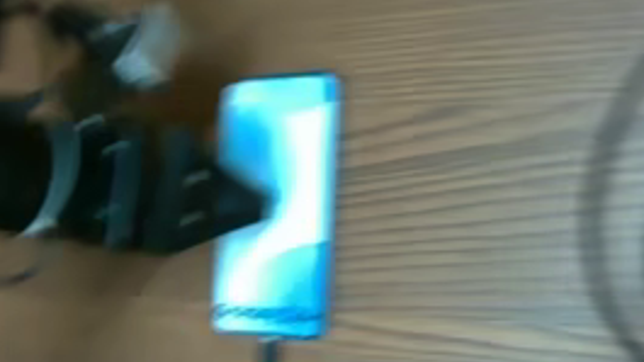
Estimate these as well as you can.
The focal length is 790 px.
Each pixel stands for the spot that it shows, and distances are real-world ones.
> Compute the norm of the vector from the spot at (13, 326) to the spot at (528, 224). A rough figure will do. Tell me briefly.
About 38cm apart.
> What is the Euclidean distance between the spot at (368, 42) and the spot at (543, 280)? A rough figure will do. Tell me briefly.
Roughly 17cm in a straight line.
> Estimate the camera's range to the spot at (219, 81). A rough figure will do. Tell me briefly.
52cm, roughly.
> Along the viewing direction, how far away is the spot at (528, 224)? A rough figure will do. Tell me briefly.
42cm or so.
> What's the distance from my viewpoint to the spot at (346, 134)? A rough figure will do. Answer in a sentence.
It's roughly 47cm from the lens.
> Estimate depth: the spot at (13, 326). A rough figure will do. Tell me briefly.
Approximately 57cm.
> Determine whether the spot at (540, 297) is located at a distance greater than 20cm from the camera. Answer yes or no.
Yes
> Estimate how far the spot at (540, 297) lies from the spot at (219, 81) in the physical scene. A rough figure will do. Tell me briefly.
approx 24cm
